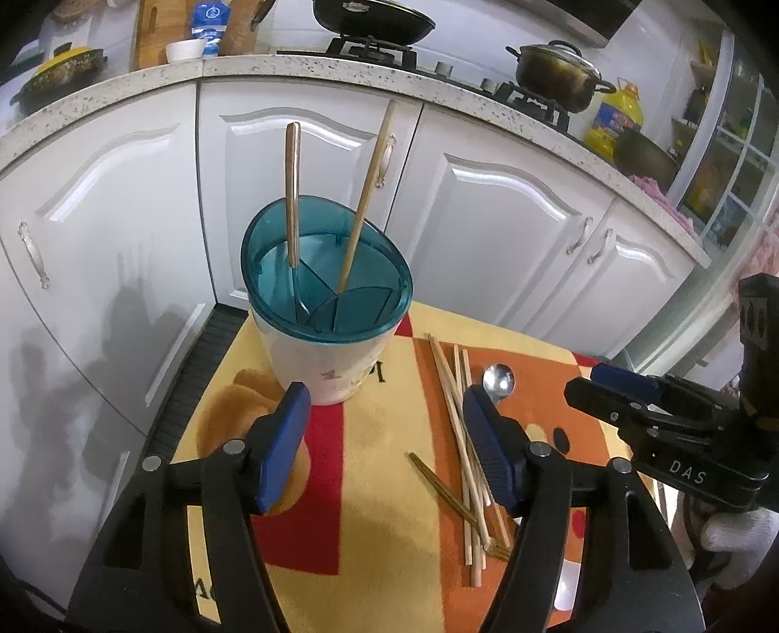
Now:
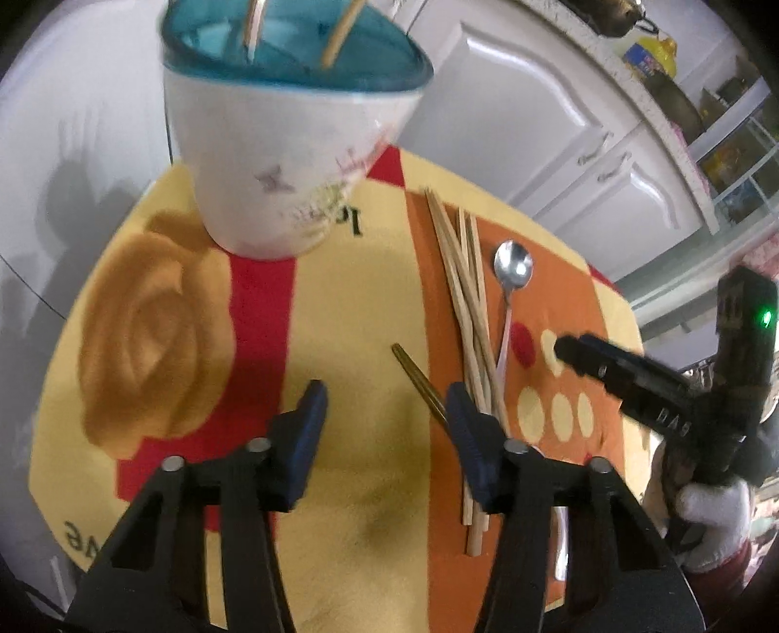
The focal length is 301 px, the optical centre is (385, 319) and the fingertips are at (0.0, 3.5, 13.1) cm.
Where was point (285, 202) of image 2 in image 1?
[336, 382]
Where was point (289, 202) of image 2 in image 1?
[338, 381]
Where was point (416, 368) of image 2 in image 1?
[426, 467]
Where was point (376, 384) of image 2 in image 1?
[399, 480]
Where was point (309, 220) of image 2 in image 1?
[351, 386]
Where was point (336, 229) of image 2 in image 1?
[367, 378]
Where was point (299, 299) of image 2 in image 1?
[346, 429]
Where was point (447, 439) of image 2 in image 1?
[452, 511]
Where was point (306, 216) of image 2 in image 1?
[349, 385]
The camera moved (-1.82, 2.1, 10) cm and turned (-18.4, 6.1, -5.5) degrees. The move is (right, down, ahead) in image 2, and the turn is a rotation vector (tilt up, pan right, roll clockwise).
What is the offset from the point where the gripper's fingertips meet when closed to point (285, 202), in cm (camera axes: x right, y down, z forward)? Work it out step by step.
Match in image 1: (336, 382)
Lens distortion: too large to triangulate
Depth ~ 11.5 cm
Right of the camera ~ -4.2 cm
Down from the camera ~ -4.9 cm
From the fingertips = (right, down, depth) - fingertips = (-4.2, -4.9, 11.5) - (0.0, 3.5, 13.1) = (-4.2, -8.4, -1.6) cm
Between the fingers? no
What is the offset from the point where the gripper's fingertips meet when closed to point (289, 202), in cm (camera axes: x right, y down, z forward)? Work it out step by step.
Match in image 1: (338, 381)
Lens distortion: too large to triangulate
Depth ~ 11.5 cm
Right of the camera ~ -4.0 cm
Down from the camera ~ -4.9 cm
From the fingertips = (right, down, depth) - fingertips = (-4.0, -4.9, 11.5) - (0.0, 3.5, 13.1) = (-4.0, -8.4, -1.6) cm
Between the fingers? no
